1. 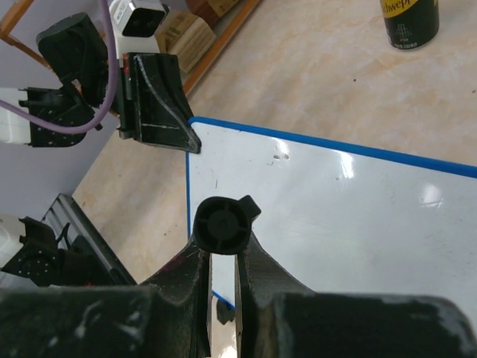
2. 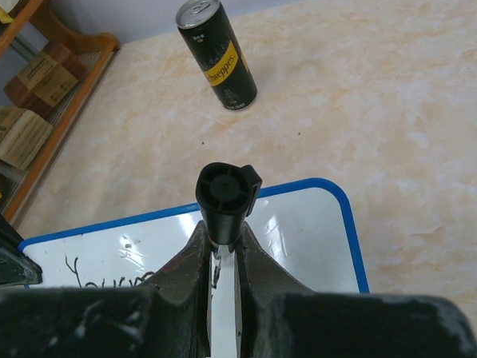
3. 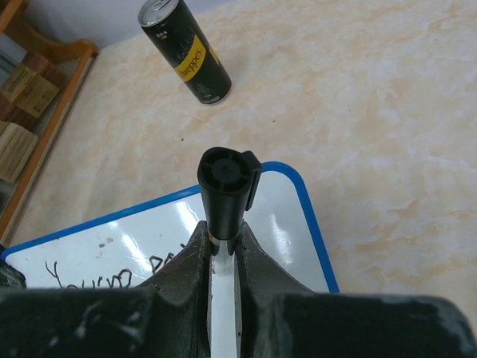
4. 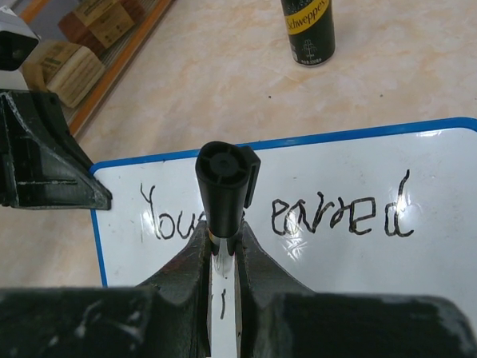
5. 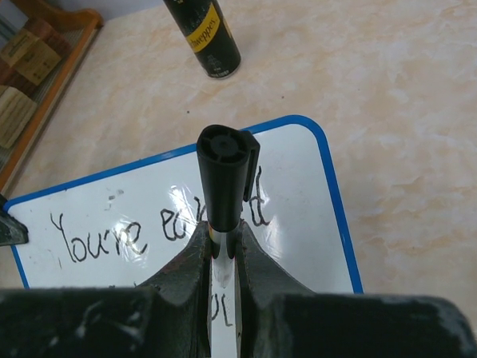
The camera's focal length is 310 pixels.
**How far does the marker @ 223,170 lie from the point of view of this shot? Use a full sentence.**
From the viewpoint of this photo, the marker @ 223,170 is 72 millimetres away.

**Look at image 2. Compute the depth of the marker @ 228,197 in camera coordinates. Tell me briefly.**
The marker @ 228,197 sits 76 millimetres from the camera.

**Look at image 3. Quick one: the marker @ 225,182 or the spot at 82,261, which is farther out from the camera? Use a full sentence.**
Measured from the camera, the farther of the spot at 82,261 and the marker @ 225,182 is the spot at 82,261.

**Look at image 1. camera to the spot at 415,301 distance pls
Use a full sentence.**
The estimated depth of the spot at 415,301 from the camera is 35 millimetres.

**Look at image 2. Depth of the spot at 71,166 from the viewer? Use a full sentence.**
The z-distance from the camera to the spot at 71,166 is 545 millimetres.

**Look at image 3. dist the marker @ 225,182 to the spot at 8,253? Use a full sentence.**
The Euclidean distance from the marker @ 225,182 to the spot at 8,253 measures 311 millimetres.

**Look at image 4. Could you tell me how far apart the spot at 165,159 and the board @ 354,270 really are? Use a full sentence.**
A straight line from the spot at 165,159 to the board @ 354,270 would be 158 millimetres long.

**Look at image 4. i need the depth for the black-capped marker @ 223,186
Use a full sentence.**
The photo places the black-capped marker @ 223,186 at a depth of 73 millimetres.

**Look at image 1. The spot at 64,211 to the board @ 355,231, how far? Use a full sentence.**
From the spot at 64,211 to the board @ 355,231 it is 716 millimetres.

